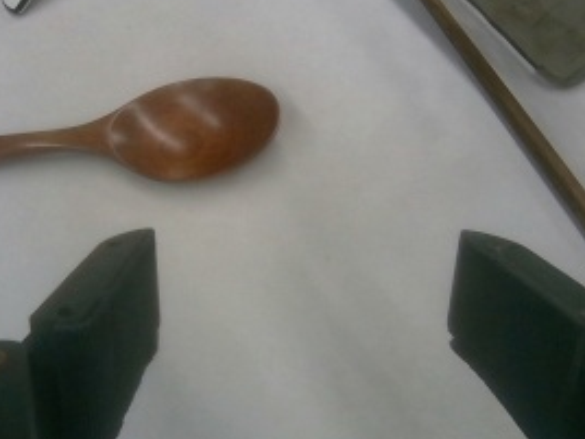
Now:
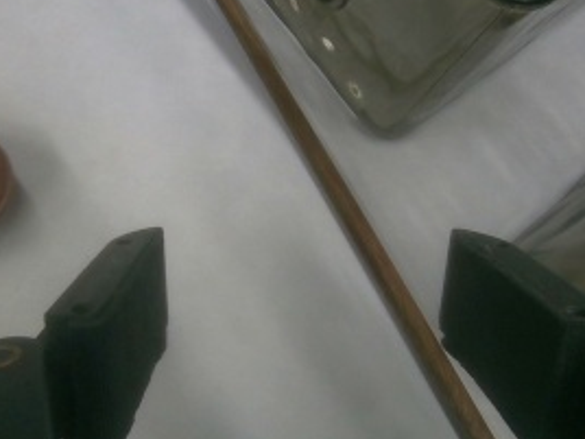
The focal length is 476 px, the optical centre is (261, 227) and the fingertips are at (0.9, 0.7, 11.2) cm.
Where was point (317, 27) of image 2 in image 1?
[498, 1]
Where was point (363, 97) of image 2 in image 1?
[540, 56]
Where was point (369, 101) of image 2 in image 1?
[546, 59]
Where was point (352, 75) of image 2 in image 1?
[529, 38]
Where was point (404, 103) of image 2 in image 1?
[579, 60]
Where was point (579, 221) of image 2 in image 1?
out of view
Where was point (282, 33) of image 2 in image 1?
[465, 12]
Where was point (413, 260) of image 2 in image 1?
out of view
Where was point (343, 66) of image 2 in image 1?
[522, 31]
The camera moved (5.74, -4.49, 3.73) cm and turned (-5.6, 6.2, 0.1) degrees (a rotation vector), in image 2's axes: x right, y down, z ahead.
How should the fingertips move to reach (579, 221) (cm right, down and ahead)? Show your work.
In image 1: out of view, so can't triangulate
Depth by eye ≈ 12.6 cm
Right of the camera = (x - centre x) · depth / focal length = (579 - 261) · 12.6 / 476 = 8.4 cm
Down from the camera = (y - centre y) · depth / focal length = (221 - 227) · 12.6 / 476 = -0.2 cm
Offset = (right, down, depth) - fingertips = (8.4, -0.2, 12.6) - (0.9, 0.7, 11.2) = (7.5, -0.9, 1.4) cm
Between the fingers? no
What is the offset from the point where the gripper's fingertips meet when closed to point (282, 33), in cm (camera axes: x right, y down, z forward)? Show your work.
In image 1: (465, 12)
Lens distortion: small
With the camera's turn undone = (465, 12) rotated by (5.6, -6.2, -0.1) degrees = (415, -37)
Disparity in x = 415 - 282 = 133 px
Pixels from centre = 415 - 261 = 154 px
Depth = (focal length · move right - pixels from centre · move ahead) / disparity = (476 · 5.74 - 154 · 3.73) / 133 = (2732.24 - 574.42) / 133 = 2157.82 / 133 = 16.2 cm
Right of the camera = (x - centre x) · depth / focal length = (282 - 261) · 16.2 / 476 = 0.7 cm
Down from the camera = (y - centre y) · depth / focal length = (33 - 227) · 16.2 / 476 = -6.6 cm
Offset = (right, down, depth) - fingertips = (0.7, -6.6, 16.2) - (0.9, 0.7, 11.2) = (-0.2, -7.3, 5.0) cm
Between the fingers? no
